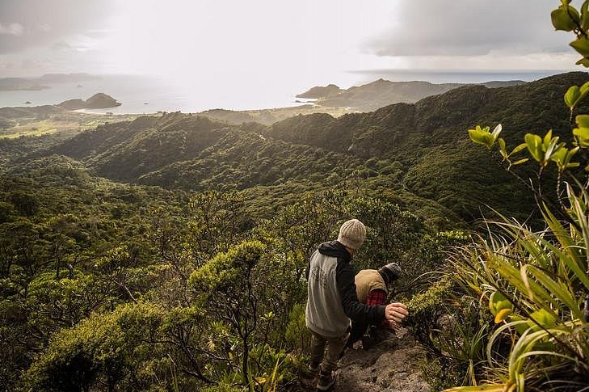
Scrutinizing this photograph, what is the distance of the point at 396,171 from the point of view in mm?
59034

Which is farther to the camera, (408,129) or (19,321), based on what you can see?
(408,129)

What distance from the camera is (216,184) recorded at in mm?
74708

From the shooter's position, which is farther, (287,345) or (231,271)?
(287,345)

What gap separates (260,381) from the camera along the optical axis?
3071mm

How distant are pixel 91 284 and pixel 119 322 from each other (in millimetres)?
4682

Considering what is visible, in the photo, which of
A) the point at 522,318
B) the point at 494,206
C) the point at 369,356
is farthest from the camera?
the point at 494,206

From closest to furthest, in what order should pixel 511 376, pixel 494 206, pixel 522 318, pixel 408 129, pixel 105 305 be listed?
pixel 511 376, pixel 522 318, pixel 105 305, pixel 494 206, pixel 408 129

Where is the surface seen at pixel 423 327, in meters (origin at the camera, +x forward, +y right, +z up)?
(2.86, 1.20, -1.22)

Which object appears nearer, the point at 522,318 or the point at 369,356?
the point at 522,318

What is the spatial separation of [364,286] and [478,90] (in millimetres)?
93336

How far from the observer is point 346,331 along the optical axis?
118 inches

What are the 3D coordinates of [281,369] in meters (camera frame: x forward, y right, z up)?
(3.35, -0.14, -1.88)

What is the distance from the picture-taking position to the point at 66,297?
5870 millimetres

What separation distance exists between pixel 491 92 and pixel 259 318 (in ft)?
301

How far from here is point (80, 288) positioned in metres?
5.87

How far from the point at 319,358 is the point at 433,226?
22.2m

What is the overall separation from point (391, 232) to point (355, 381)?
21.8 feet

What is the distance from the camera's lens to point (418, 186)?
160 feet

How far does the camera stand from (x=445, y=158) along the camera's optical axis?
181 feet

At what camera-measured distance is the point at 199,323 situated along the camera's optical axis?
3.51 metres

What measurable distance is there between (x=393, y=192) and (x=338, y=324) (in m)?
43.8

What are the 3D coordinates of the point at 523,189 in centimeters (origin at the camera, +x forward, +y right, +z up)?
(3897, 2888, 80)
